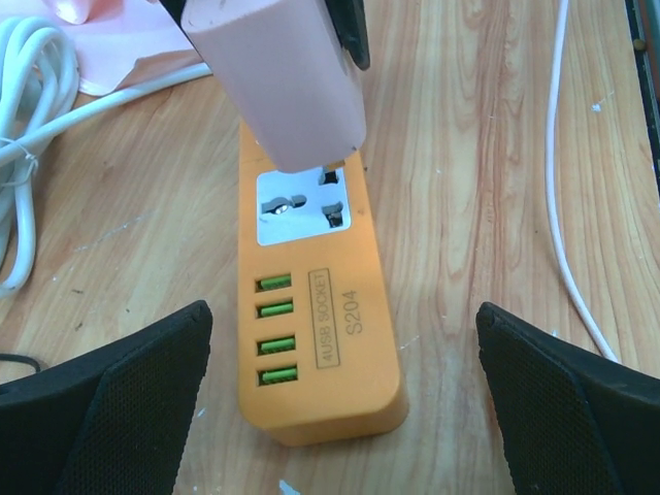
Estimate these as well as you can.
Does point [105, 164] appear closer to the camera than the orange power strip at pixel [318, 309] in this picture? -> No
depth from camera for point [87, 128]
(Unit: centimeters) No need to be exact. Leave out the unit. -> 27
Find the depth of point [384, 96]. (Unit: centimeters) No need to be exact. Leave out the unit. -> 23
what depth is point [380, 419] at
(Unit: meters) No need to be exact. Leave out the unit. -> 0.13
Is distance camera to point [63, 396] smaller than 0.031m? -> No
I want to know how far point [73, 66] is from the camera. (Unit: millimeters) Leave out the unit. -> 281
